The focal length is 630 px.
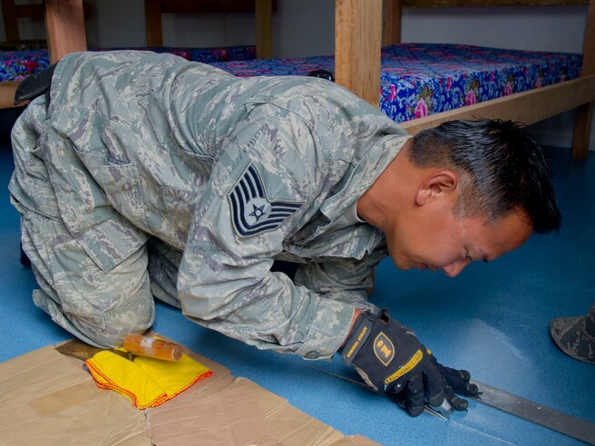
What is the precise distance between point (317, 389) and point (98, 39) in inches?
194

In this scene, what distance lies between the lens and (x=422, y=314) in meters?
1.55

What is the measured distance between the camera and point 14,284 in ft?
5.66

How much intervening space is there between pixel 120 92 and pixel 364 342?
0.70 metres

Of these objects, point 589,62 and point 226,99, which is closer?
point 226,99

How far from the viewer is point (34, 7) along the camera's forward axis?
536 centimetres

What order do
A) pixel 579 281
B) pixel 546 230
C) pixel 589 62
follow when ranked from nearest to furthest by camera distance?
1. pixel 546 230
2. pixel 579 281
3. pixel 589 62

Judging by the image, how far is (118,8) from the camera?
5195 mm

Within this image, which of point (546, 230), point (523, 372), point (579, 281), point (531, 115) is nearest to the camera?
point (546, 230)

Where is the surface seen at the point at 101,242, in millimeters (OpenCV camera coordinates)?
(-421, 42, 1365)

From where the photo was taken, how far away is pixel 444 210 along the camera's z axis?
3.39ft

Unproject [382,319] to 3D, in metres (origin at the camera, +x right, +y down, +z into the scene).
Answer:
(0.16, 0.19, 1.21)

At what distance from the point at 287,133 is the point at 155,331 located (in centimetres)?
68

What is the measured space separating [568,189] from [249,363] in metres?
1.83

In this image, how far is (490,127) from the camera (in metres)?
1.06

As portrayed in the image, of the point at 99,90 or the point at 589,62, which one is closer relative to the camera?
the point at 99,90

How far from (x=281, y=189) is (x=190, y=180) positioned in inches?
10.4

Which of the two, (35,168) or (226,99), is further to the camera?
(35,168)

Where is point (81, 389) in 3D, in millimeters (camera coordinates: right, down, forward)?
(-413, 318, 1211)

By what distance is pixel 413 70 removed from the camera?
2140 mm

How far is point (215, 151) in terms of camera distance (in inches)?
44.5

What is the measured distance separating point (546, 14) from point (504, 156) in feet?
8.87

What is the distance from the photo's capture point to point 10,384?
1.22 meters
